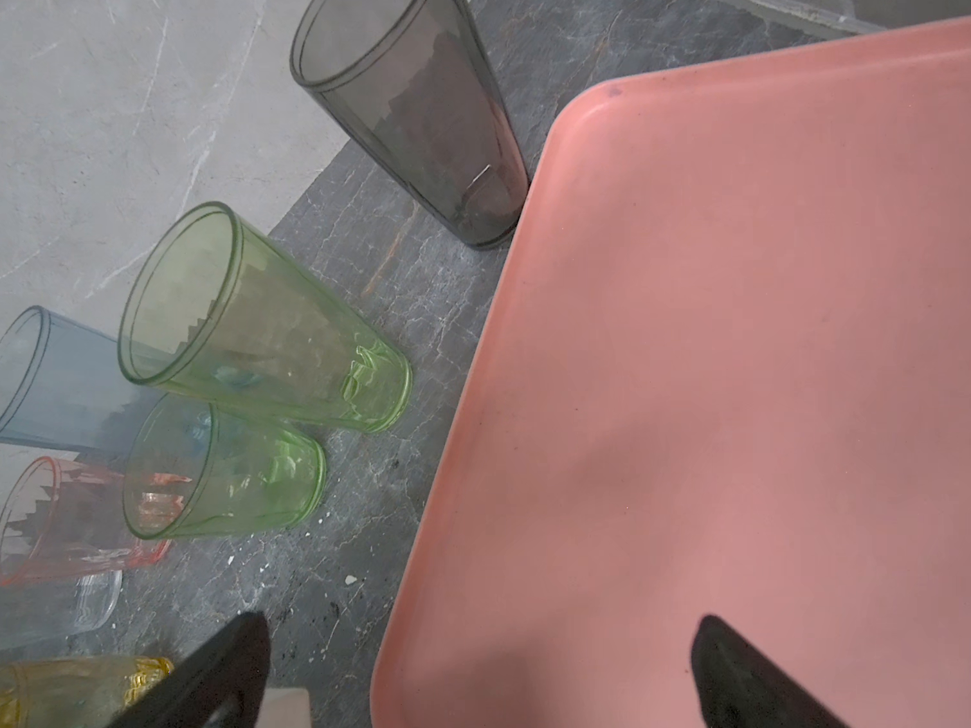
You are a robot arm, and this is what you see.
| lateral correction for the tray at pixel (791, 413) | Right |
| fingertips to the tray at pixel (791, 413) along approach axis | 98 mm |
